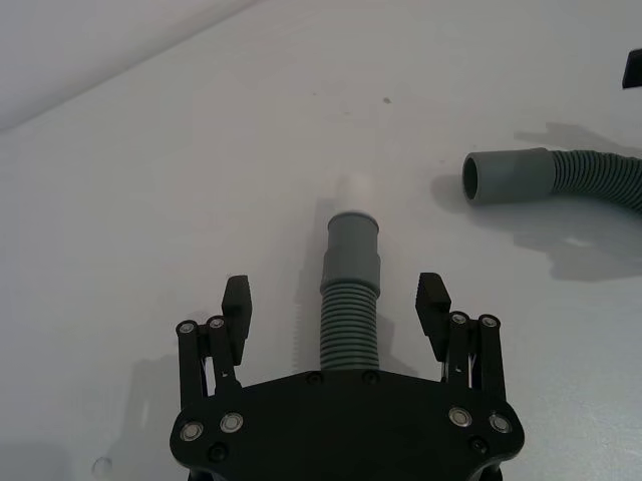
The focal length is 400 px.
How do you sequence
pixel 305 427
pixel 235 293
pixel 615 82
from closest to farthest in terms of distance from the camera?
pixel 305 427
pixel 235 293
pixel 615 82

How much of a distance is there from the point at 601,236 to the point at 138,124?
12.23 inches

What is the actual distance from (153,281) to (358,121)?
0.168 m

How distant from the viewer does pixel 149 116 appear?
29.3cm

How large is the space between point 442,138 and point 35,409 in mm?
271

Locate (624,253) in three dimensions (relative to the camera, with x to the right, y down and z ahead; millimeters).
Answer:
(166, 6, 213)

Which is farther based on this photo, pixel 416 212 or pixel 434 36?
pixel 434 36

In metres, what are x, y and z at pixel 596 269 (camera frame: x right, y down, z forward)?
(0.146, 0.014, 0.206)

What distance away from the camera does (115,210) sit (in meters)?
0.246

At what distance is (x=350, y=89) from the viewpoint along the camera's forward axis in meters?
0.292

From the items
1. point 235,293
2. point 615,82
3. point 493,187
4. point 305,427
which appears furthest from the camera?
point 615,82

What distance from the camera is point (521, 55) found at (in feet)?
1.062

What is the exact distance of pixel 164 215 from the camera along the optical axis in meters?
0.240

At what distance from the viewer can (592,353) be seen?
0.183 m

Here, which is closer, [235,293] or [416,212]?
[235,293]

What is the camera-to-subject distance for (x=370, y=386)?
101 millimetres

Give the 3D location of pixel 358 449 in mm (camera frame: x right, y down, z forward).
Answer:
(8, 46, 86)

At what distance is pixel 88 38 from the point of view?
309mm

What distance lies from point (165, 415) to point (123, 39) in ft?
0.995

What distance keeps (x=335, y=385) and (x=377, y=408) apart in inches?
0.47

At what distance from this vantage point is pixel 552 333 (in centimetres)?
18.8

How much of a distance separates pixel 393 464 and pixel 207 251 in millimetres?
169

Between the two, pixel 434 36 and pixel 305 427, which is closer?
pixel 305 427
